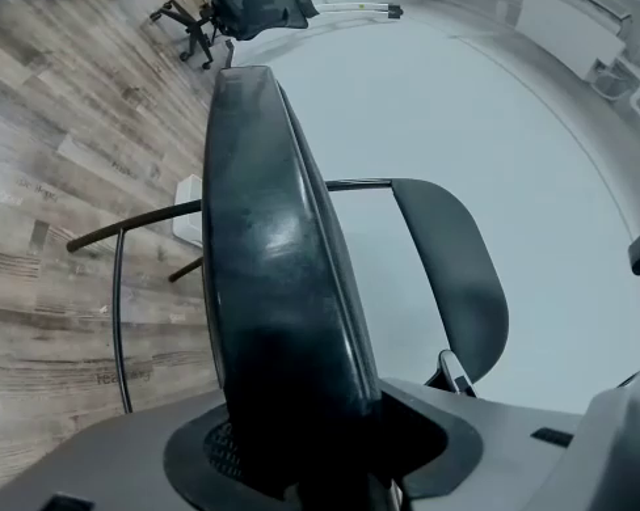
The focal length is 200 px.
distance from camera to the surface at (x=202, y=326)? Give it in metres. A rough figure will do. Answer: 0.73 m
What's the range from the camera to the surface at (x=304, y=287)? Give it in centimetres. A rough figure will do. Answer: 7 cm
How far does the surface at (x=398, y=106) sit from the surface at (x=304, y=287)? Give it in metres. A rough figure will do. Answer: 1.25 m
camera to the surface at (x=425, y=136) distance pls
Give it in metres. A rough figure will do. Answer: 0.81 m
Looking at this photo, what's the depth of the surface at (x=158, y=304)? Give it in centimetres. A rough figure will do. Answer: 59 cm
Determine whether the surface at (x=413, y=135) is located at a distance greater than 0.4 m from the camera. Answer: yes
